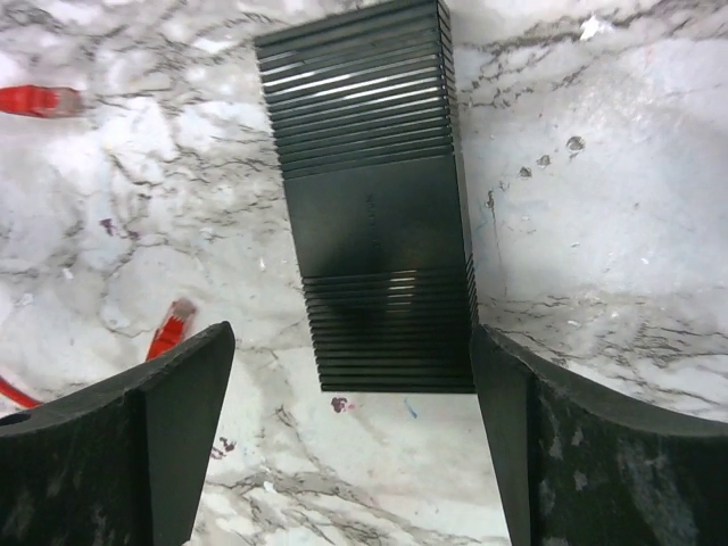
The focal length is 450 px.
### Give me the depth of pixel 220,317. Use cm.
Approximately 22.9 centimeters.

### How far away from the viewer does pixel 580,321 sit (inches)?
Depth: 7.0 inches.

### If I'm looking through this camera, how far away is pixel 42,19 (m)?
Roughly 0.210 meters from the viewpoint.

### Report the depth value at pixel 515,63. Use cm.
That's 15.8 centimeters.

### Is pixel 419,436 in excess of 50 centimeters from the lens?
No

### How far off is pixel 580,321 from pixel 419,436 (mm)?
I'd say 92 millimeters.

